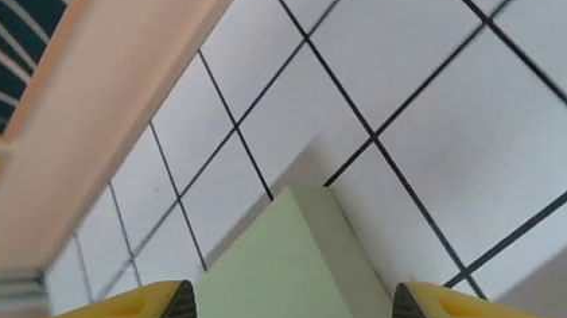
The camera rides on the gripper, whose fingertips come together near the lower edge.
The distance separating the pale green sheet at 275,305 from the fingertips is 10.0 inches.
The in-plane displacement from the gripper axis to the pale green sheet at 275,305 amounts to 0.4 inches left and 7.2 inches down.
